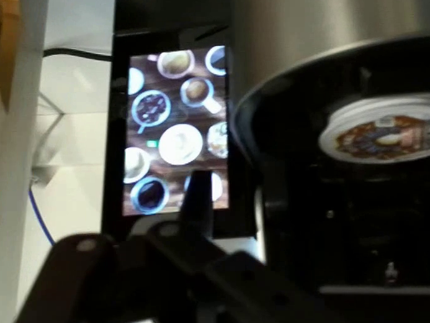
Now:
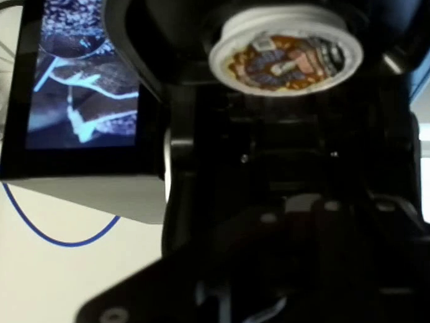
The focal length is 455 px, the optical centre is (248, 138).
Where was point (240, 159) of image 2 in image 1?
[326, 215]
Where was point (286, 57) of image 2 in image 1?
[398, 132]
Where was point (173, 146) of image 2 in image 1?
[266, 207]
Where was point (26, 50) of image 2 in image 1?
[116, 116]
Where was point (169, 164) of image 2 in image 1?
[262, 223]
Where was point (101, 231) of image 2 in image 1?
hidden
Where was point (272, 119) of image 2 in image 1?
[363, 179]
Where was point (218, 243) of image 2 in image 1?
on the gripper
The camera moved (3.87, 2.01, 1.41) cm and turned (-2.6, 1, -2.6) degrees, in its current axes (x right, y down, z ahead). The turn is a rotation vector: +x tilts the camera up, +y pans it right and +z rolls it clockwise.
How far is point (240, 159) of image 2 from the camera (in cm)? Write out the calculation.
Match in image 1: (326, 215)
Lens distortion: small
With the camera's turn undone = (326, 215) rotated by (2.6, -1, 2.6) degrees = (314, 197)
Disparity in x = 314 − 240 = 74 px
Pixels from centre = 314 − 248 = 66 px
Depth = (focal length × move right − pixels from centre × move ahead) ÷ disparity = (455 × 3.87 − 66 × 1.41) ÷ 74 = (1760.85 − 93.06) ÷ 74 = 1667.79 ÷ 74 = 22.5 cm
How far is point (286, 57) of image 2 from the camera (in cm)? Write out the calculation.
Match in image 1: (398, 132)
Lens distortion: small
With the camera's turn undone = (398, 132) rotated by (2.6, -1, 2.6) degrees = (390, 118)
Disparity in x = 390 − 286 = 104 px
Pixels from centre = 390 − 248 = 142 px
Depth = (focal length × move right − pixels from centre × move ahead) ÷ disparity = (455 × 3.87 − 142 × 1.41) ÷ 104 = (1760.85 − 200.22) ÷ 104 = 1560.63 ÷ 104 = 15.0 cm
